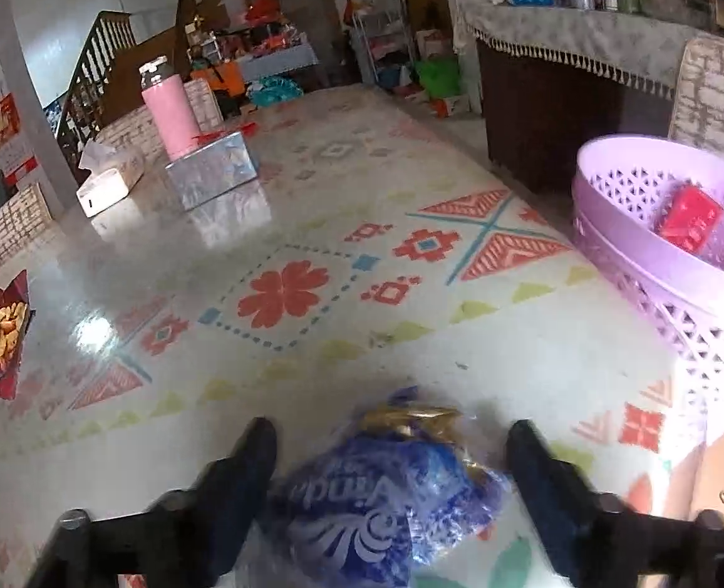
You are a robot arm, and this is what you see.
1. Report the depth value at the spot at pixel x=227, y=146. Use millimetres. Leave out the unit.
347
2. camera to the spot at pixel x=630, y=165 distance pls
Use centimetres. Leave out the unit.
25.2
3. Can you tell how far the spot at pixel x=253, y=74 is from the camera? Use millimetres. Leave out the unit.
2545
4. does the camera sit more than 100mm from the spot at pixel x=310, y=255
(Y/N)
Y.
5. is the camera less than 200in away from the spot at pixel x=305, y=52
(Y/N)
Y.
